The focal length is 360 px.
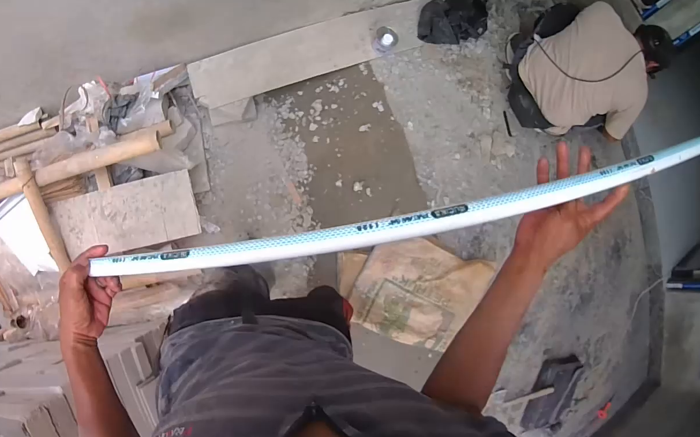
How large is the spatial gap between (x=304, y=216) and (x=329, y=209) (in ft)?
0.35

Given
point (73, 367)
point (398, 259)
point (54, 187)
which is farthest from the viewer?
point (398, 259)

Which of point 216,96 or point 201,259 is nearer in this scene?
point 201,259

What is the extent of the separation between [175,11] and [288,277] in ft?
3.52

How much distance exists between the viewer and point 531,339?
139.2 cm

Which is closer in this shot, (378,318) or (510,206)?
(510,206)

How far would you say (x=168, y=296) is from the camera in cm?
121.9

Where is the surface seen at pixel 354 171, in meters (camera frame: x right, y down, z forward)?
(0.017, -0.185, 1.412)

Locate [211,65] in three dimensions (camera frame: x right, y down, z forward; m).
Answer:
(-0.528, -0.604, 1.226)

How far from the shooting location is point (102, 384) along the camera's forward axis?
0.35 m

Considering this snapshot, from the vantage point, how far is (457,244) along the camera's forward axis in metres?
1.39

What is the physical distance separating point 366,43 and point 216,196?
892 mm

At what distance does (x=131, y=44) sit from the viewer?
3.077ft

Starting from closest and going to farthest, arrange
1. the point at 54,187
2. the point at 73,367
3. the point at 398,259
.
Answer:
the point at 73,367
the point at 54,187
the point at 398,259

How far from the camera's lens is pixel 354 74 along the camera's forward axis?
1378 mm

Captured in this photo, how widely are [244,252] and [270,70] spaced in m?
1.12

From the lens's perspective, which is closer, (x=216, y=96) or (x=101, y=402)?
(x=101, y=402)

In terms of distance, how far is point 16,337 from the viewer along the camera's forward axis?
93.6 cm

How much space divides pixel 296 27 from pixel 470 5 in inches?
29.98

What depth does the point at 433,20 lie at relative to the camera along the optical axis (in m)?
1.29

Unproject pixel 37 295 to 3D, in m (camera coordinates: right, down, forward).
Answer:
(-1.215, 0.359, 0.990)

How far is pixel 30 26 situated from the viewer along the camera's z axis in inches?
24.21

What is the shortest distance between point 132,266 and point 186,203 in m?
0.84
